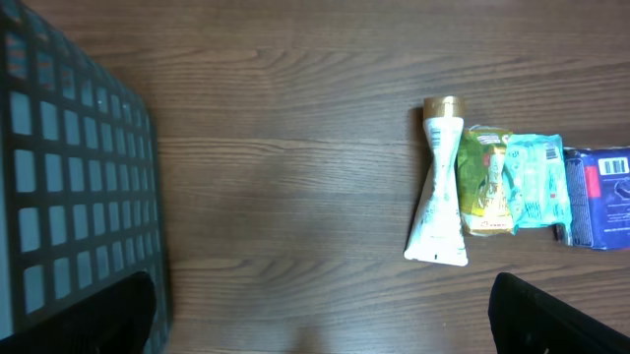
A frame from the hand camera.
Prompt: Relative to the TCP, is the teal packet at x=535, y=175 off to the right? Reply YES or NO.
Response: YES

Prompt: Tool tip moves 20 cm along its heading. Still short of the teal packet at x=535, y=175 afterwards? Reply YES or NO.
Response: YES

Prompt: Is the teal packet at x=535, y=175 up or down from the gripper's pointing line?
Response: down

